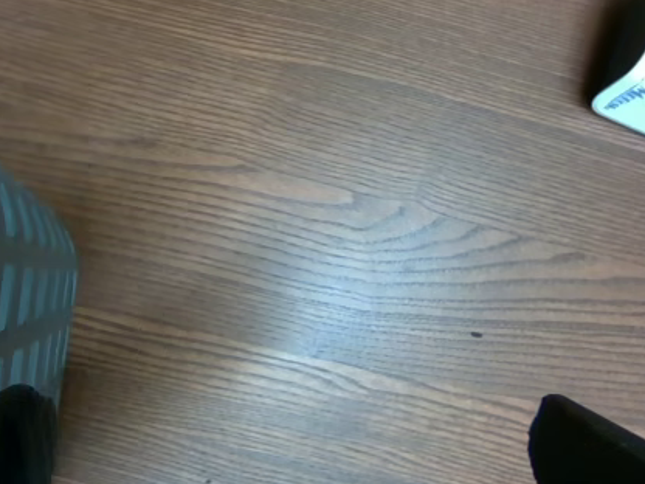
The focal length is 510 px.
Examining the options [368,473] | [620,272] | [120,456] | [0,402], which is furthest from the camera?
[620,272]

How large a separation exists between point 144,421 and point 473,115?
32.6cm

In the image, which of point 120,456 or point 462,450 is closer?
point 120,456

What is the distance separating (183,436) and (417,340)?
0.178 metres

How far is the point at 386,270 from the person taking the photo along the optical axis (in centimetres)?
37.1

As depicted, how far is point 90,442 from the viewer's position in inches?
12.84

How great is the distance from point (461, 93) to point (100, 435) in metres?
0.358

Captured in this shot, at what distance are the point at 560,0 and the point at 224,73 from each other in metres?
0.276

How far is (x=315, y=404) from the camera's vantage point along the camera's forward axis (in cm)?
35.4

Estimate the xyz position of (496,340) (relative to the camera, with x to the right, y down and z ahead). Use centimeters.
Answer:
(12.8, 7.3, 38.2)

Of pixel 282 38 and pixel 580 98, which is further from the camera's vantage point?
pixel 580 98

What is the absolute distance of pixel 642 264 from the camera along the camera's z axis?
0.408 metres

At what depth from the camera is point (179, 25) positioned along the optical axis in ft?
1.172

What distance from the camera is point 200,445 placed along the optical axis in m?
0.339

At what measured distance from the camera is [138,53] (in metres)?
0.351

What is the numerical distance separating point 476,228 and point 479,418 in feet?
0.455

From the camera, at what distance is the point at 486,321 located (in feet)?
1.251

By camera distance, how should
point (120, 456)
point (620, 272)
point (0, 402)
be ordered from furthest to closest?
point (620, 272) → point (120, 456) → point (0, 402)

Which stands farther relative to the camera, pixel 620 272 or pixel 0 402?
pixel 620 272

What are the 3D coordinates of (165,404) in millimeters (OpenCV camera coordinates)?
(-108, 110, 337)

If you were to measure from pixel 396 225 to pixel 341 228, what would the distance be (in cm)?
4.1

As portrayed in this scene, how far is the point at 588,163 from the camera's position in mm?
406

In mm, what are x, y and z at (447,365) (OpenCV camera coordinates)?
(90, 90, 374)
